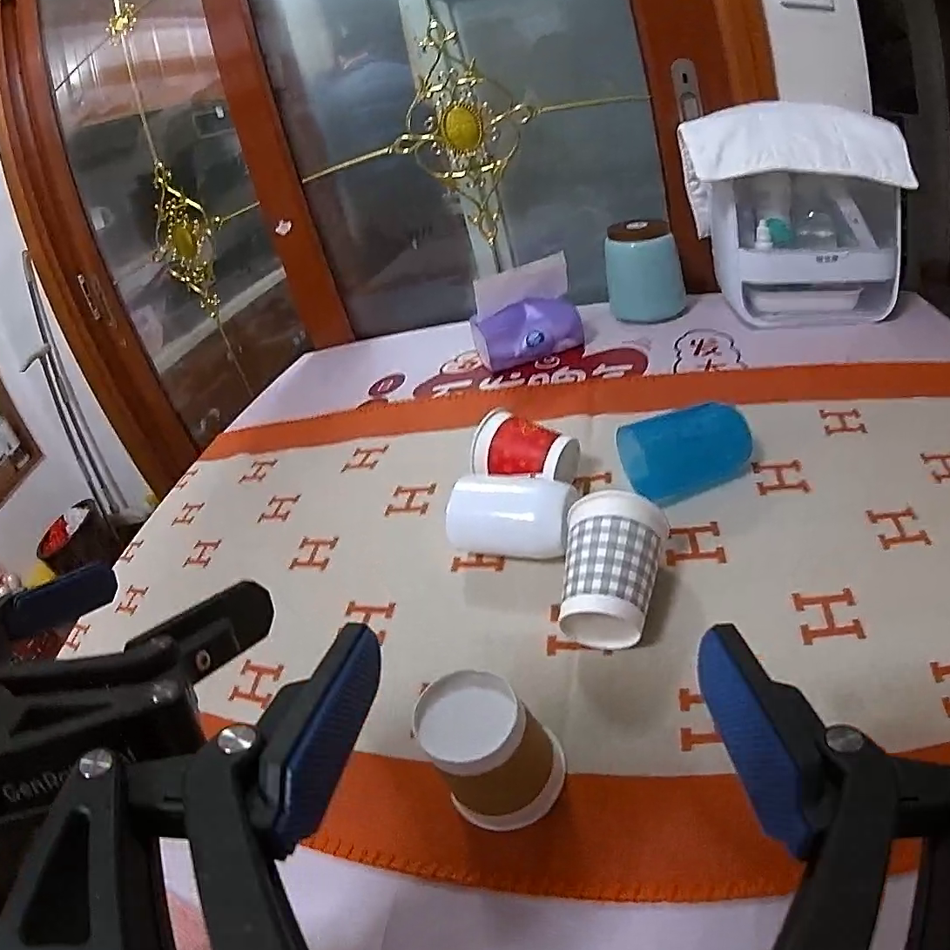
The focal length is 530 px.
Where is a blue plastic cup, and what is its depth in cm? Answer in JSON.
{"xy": [684, 453], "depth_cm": 41.8}
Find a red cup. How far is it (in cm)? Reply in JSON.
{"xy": [510, 445], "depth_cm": 45.6}
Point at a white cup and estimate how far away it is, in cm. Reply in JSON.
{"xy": [510, 515], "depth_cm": 40.0}
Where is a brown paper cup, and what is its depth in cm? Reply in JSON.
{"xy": [501, 764], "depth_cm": 22.6}
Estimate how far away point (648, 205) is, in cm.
75.8
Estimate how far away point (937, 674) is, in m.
0.26
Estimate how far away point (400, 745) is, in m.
0.32
